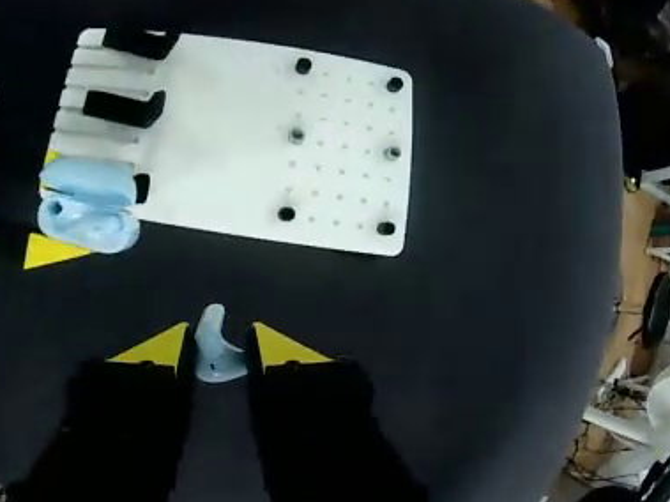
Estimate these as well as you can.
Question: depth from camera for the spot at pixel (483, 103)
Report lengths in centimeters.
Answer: About 33.1 cm.

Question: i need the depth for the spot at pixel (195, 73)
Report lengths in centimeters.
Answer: About 25.6 cm.

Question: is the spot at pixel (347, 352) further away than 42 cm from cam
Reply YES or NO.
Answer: NO.

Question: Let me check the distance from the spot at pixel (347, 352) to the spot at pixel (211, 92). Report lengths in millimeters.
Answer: About 236 mm.

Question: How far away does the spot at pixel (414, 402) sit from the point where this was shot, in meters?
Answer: About 0.323 m.

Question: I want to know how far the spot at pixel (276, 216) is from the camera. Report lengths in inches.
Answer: About 10.9 in.

